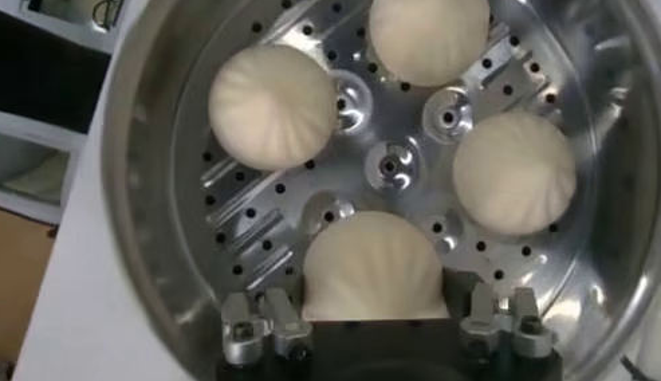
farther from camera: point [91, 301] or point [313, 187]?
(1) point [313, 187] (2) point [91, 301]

(2) point [91, 301]

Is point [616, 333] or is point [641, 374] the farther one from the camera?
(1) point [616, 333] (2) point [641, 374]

(2) point [641, 374]

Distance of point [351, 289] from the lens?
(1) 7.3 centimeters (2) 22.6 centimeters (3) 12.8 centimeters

(2) 22.6 centimeters

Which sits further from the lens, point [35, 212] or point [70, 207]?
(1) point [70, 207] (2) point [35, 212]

(2) point [35, 212]

